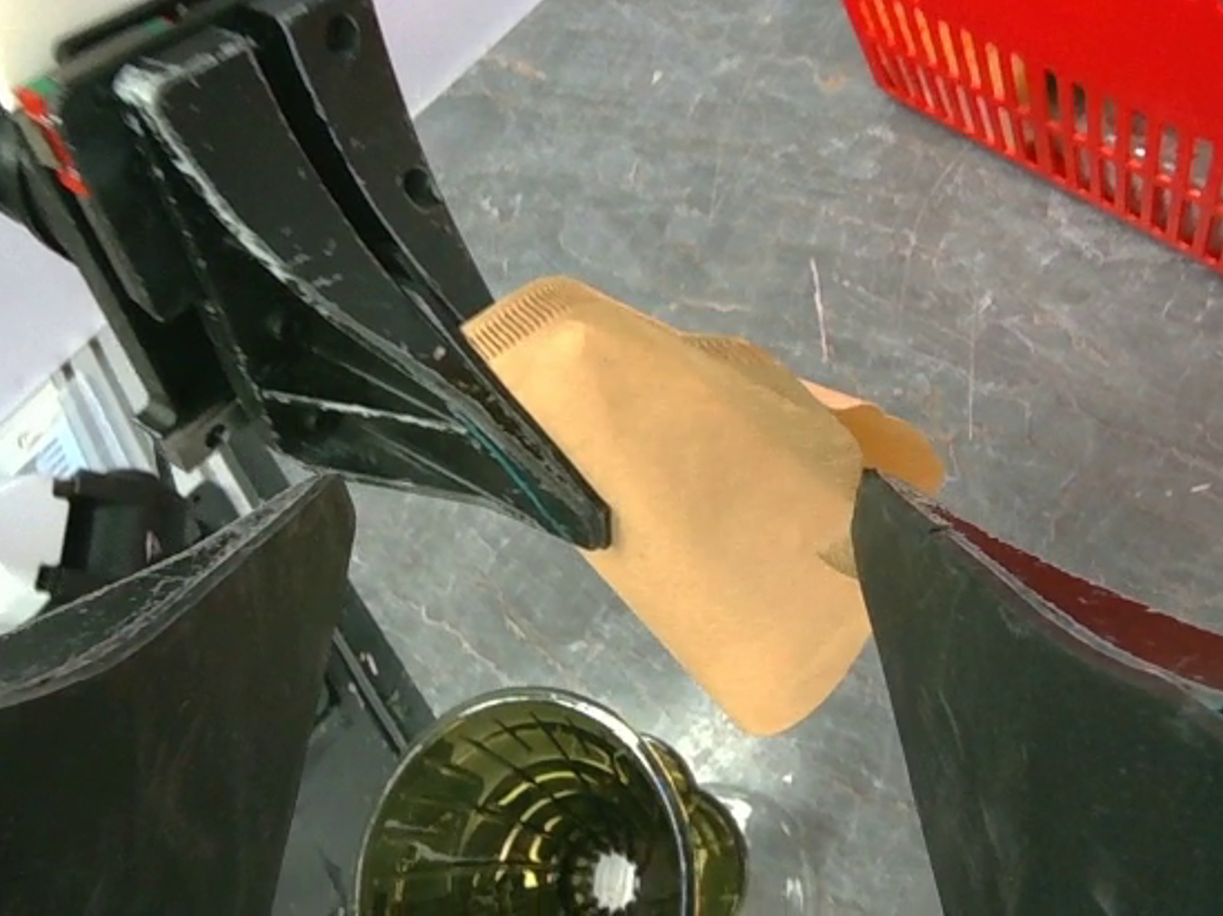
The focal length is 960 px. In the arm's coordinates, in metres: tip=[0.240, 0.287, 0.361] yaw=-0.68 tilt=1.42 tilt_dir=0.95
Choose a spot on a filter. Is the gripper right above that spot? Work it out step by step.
Filter: at (721, 472)
Going straight down, the gripper lands at: (716, 619)
Offset right in the picture: about 0.009 m
Offset up in the picture: about 0.022 m
Picture right, in the arm's axes = (cos(yaw), sin(yaw)) = (cos(-0.68), sin(-0.68)) = (0.778, -0.629)
Picture up, in the arm's axes = (-sin(yaw), cos(yaw)) = (0.629, 0.778)
Move = offset right * picture right + offset up * picture up = 0.009 * (0.778, -0.629) + 0.022 * (0.629, 0.778) = (0.021, 0.011) m
Target = tip + move = (0.240, 0.287) + (0.021, 0.011) = (0.261, 0.298) m
Length of the move = sqrt(0.021^2 + 0.011^2) = 0.024 m
Lined up (within 0.02 m)? 0.024 >= 0.02, so no
